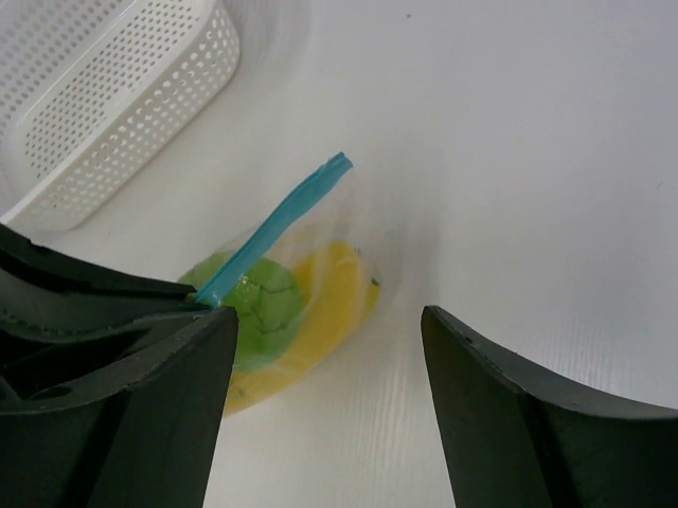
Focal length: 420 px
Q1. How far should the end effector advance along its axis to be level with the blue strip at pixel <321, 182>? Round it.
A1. The blue strip at pixel <321, 182>: 0.06 metres.

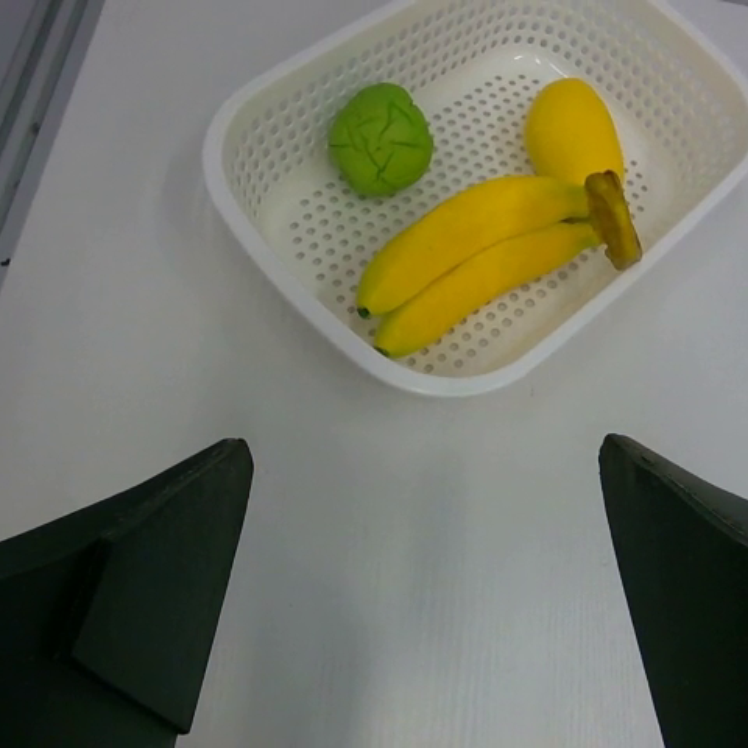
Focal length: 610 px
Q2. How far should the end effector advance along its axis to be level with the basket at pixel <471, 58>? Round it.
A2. The basket at pixel <471, 58>: 0.43 metres.

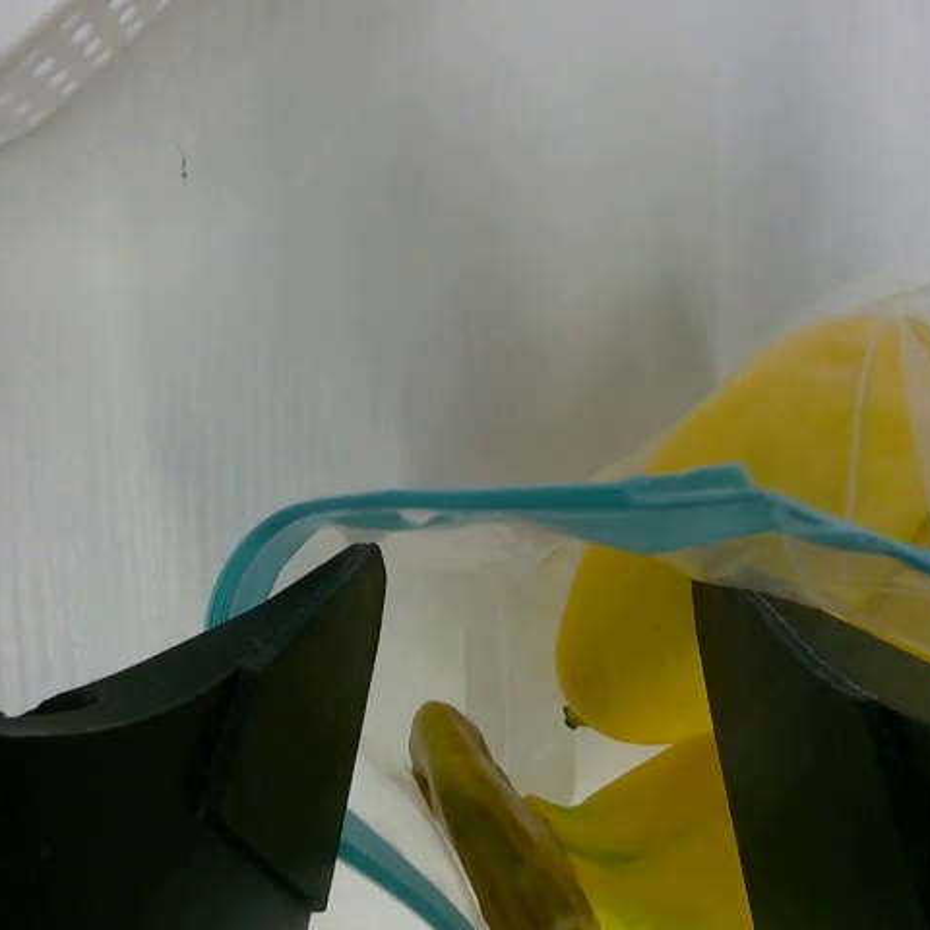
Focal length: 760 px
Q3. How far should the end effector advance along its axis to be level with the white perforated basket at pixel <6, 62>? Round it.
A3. The white perforated basket at pixel <6, 62>: 0.08 metres.

